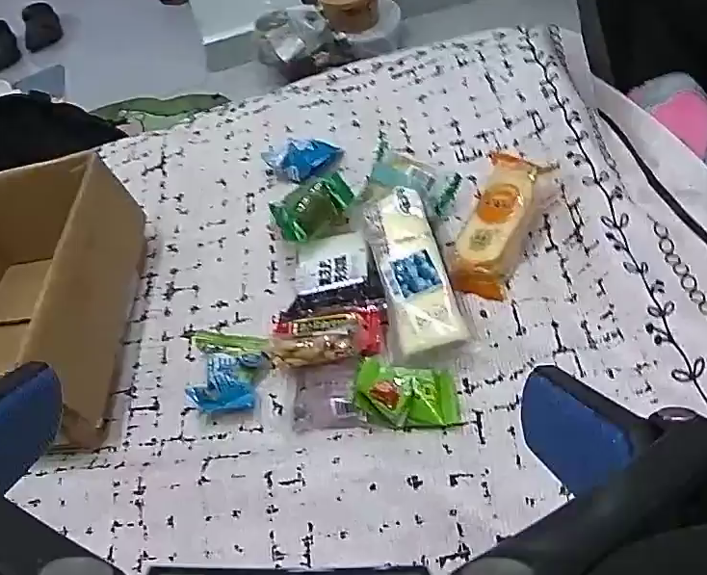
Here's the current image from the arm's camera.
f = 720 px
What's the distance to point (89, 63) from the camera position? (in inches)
72.1 inches.

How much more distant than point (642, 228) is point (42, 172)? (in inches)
3.5 inches.

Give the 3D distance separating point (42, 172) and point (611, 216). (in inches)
16.8 inches.

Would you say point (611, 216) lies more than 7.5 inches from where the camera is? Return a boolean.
True

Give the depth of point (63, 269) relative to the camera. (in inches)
17.5 inches.

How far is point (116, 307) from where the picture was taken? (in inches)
19.6 inches.

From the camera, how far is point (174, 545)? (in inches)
15.8 inches.

